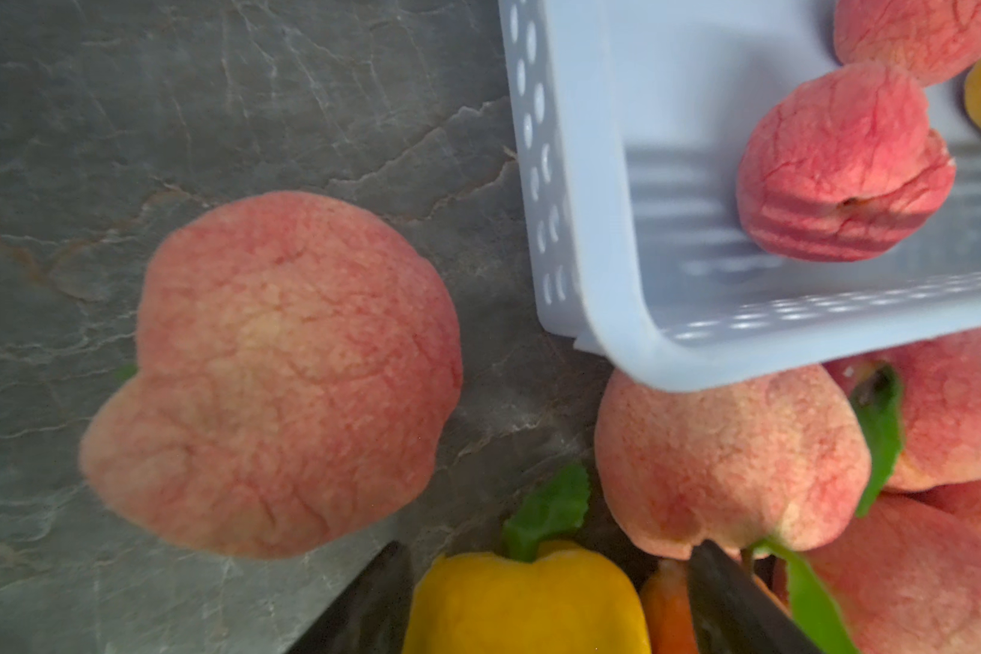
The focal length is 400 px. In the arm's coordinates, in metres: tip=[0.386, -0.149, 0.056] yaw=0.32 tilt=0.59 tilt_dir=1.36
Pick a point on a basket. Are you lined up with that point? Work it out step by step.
Basket: at (653, 56)
Where the gripper would land: (503, 486)
Offset right in the image: about 0.058 m
Offset up in the image: about 0.152 m
Image right, in the arm's axes = (cos(yaw), sin(yaw)) = (cos(0.32), sin(0.32)) = (0.949, 0.315)
Image up, in the arm's axes = (-sin(yaw), cos(yaw)) = (-0.315, 0.949)
Move = offset right * image right + offset up * image up = 0.058 * (0.949, 0.315) + 0.152 * (-0.315, 0.949) = (0.007, 0.163) m
Target = tip + move = (0.386, -0.149) + (0.007, 0.163) = (0.393, 0.014) m
Distance to move = sqrt(0.007^2 + 0.163^2) = 0.163 m
Lined up (within 0.02 m)? 0.163 >= 0.02, so no
